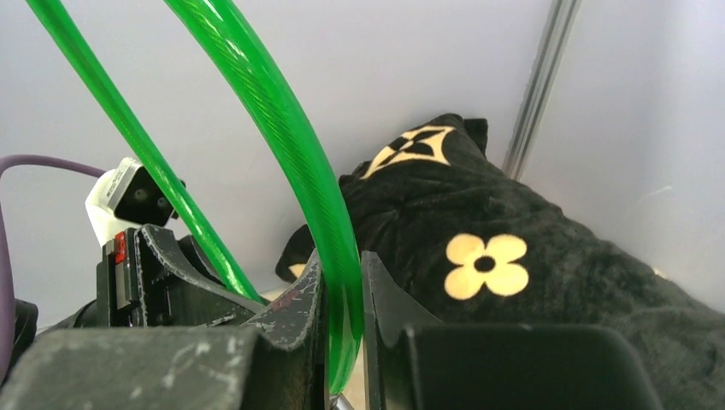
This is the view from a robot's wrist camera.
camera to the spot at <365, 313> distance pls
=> Around 9.6 centimeters.
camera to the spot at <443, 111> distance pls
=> Around 65.3 centimeters.
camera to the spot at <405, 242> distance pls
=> Around 50.1 centimeters.
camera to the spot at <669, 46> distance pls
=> Around 49.2 centimeters.
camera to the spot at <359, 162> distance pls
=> Around 64.6 centimeters.
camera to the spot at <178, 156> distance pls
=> Around 51.8 centimeters.
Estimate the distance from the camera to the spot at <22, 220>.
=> Around 48.6 centimeters.
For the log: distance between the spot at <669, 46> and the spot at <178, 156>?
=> Around 68.8 centimeters.
